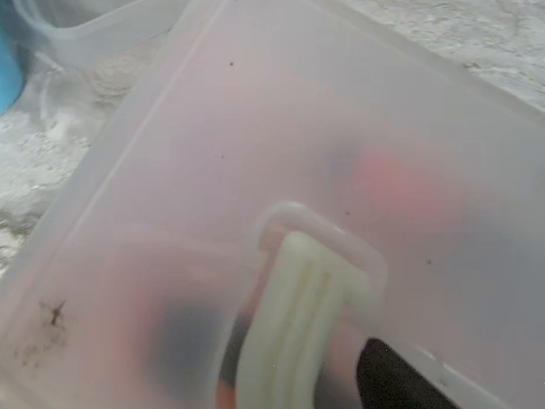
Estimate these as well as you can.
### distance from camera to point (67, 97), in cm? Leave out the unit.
21.9

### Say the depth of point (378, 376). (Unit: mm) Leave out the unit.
107

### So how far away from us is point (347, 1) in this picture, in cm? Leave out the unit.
28.7

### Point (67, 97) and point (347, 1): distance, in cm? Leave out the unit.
20.9

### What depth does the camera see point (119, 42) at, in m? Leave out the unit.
0.226

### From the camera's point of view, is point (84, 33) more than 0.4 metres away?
No.

